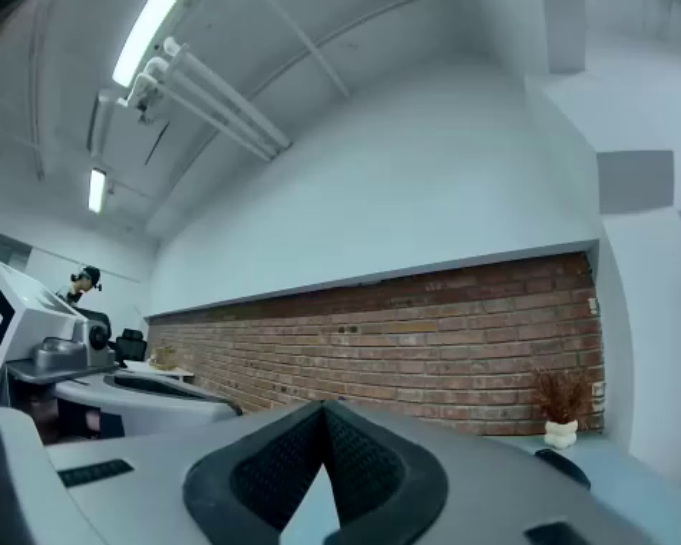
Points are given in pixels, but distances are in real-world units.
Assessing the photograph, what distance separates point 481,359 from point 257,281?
131.8 centimetres

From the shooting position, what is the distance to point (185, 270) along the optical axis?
2.291 meters

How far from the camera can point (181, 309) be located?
2036 millimetres

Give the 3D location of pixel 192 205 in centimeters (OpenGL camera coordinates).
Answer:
(-231.2, 111.1, -296.6)

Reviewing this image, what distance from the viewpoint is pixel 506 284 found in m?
0.769

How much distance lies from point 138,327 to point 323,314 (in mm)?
3944

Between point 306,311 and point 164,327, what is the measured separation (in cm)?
283.2

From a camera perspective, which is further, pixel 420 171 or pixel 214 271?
pixel 214 271

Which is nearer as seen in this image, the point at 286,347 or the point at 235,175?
the point at 286,347

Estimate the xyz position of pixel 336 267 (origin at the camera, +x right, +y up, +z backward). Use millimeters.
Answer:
(-21, 26, -1074)

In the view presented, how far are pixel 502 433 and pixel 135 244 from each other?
5.445m

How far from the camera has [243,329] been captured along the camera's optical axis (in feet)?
4.977

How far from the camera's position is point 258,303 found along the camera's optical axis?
151.2 cm

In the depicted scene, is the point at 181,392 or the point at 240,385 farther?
the point at 240,385

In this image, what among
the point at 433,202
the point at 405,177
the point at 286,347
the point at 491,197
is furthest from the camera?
the point at 286,347

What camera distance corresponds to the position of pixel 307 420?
0.084 m

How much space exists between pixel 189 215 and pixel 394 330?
11.529 ft

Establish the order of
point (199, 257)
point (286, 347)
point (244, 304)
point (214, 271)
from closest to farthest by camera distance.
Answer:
point (286, 347), point (244, 304), point (214, 271), point (199, 257)

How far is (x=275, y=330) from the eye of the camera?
1331 mm

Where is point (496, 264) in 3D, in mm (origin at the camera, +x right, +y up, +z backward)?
(655, 45, -814)

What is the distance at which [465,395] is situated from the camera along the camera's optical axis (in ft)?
2.314

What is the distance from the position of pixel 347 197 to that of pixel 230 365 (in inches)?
58.16

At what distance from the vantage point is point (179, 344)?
2089 millimetres
